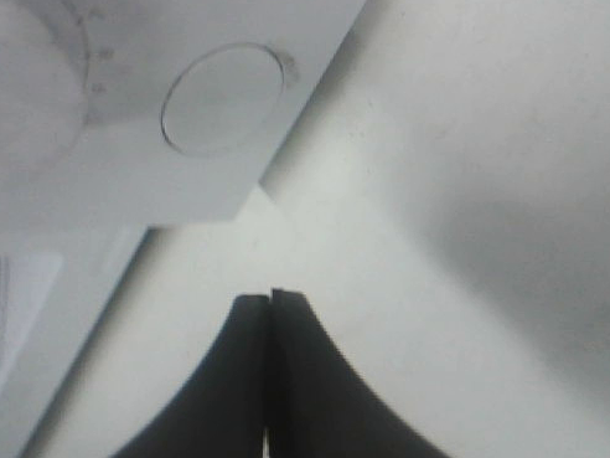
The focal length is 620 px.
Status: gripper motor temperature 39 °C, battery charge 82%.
**Question:** Ignore everything else; how wide is the object located at (231,98)?
**Answer:** 1.4in.

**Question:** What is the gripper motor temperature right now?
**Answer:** 39 °C

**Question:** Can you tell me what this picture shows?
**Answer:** It shows a dark gripper pointing toward a whitish surface, with a light grey flat-sided object marked with circles at the upper left and a soft shadow on the right.

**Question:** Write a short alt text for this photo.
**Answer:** A blurry close-up of a pale grey panel with circular outlines above a whitish surface, with dark gripper fingers at the bottom.

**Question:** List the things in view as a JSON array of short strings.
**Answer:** ["dark gripper fingers", "light grey object with circular outlines", "whitish surface", "soft shadow"]

